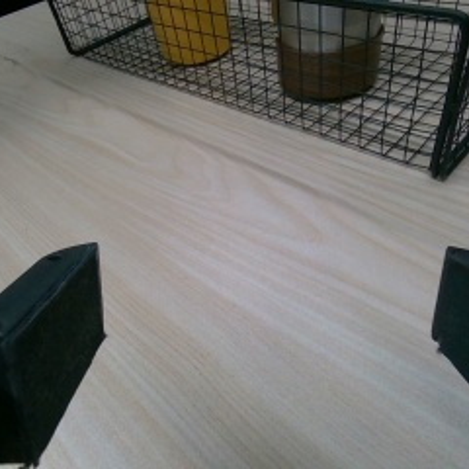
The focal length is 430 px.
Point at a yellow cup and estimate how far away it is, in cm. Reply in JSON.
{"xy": [190, 26], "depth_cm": 33.0}
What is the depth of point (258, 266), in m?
0.190
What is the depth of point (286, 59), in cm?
27.4
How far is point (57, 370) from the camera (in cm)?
7.5
